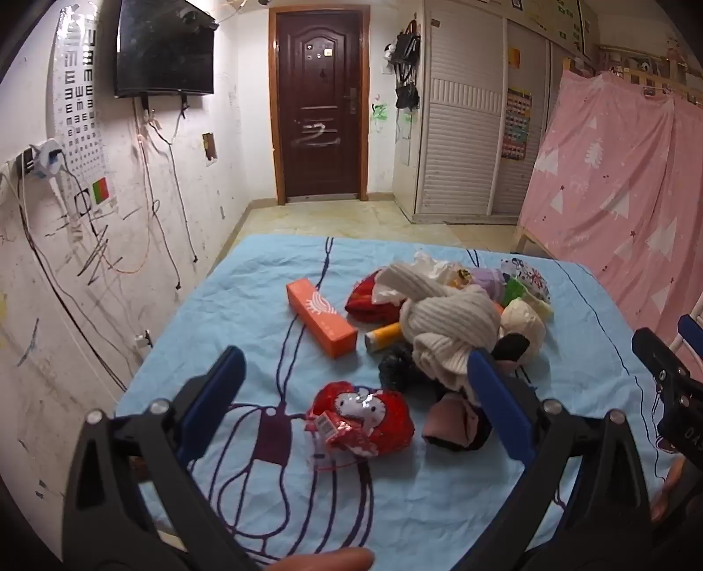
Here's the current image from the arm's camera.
### The crumpled white bag at (525, 325) or the brown door at (321, 106): which one is farther away from the camera?
the brown door

### Which one is farther, camera-wise: the white printed wrapper at (527, 275) or the yellow tube at (382, 337)?
the white printed wrapper

### Has the surface at (433, 220) got more than 1400 millimetres of space between it and the camera? Yes or no?
yes

### I'm trying to figure out if the red Hello Kitty wrapper at (363, 420) or the orange box at (321, 323) is closer to the camera. Which?
the red Hello Kitty wrapper

### how much further back is the blue cloth at (246, 299) compared to the cream knitted garment at (448, 325)
I need it in mm. Roughly is fine.
123 millimetres

### What's the distance from my viewpoint to the surface at (502, 276) (mm)? Roughly is fine.
266 millimetres

### Is the surface at (288, 209) at a shallower depth than the surface at (496, 451)? Yes or no?
no

